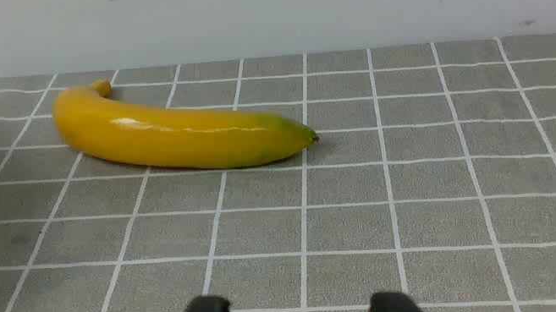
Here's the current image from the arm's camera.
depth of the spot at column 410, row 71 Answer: 20 inches
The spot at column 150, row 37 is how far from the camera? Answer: 22 inches
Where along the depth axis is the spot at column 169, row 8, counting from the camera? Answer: 21 inches
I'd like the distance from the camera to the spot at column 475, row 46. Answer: 21 inches
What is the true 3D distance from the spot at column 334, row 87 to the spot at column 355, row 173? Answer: 4 inches
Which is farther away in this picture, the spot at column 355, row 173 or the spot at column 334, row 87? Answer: the spot at column 334, row 87
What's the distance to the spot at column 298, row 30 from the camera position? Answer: 22 inches
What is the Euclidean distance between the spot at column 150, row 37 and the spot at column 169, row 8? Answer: 1 inch
